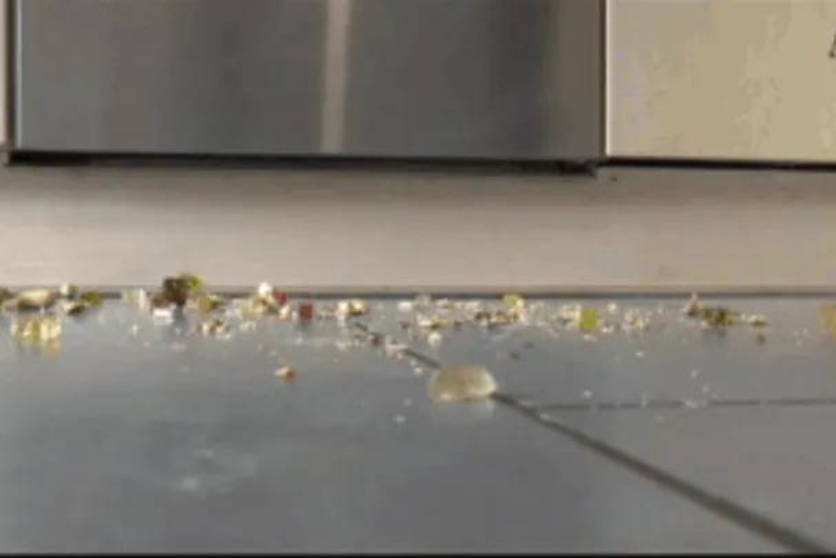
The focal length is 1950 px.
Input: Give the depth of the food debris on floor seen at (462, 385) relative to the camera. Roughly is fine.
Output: ~0.85 m
